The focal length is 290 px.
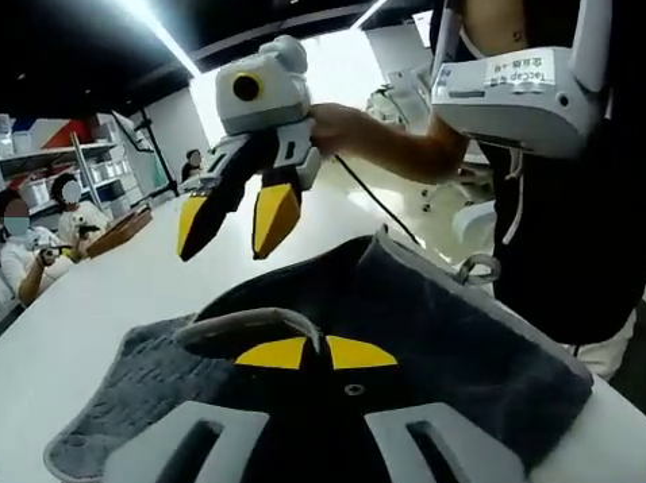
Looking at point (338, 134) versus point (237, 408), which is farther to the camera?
point (338, 134)

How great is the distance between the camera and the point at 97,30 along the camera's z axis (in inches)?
73.03

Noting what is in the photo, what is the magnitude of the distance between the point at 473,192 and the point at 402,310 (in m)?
2.10

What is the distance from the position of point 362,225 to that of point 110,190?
16.271 ft

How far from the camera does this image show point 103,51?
7.763ft

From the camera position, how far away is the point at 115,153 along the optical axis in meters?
3.92

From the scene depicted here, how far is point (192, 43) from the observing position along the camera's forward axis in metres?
3.75

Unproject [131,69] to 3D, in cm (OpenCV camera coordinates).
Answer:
(-324.9, -282.9, 338.5)

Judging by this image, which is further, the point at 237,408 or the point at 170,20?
the point at 170,20

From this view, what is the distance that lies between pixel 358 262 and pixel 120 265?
29.56 inches

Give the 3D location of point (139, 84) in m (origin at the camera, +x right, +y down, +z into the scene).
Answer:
(-3.509, -2.917, 4.030)

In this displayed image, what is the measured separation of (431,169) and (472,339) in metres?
0.28

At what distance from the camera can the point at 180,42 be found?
11.407 feet

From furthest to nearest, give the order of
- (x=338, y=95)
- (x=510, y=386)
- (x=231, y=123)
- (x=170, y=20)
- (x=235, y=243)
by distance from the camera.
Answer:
(x=338, y=95) > (x=170, y=20) > (x=235, y=243) > (x=231, y=123) > (x=510, y=386)

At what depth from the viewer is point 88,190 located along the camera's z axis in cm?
277.9

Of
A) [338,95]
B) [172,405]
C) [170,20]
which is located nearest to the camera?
[172,405]

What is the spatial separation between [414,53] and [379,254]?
257.39 inches

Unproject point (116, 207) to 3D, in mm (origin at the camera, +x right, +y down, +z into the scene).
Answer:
(-3226, -455, 3630)

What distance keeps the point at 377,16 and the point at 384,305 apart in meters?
6.27

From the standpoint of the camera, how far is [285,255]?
39.3cm

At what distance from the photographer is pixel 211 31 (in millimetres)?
3637

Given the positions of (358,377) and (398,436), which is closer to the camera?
(398,436)

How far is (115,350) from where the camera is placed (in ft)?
0.93
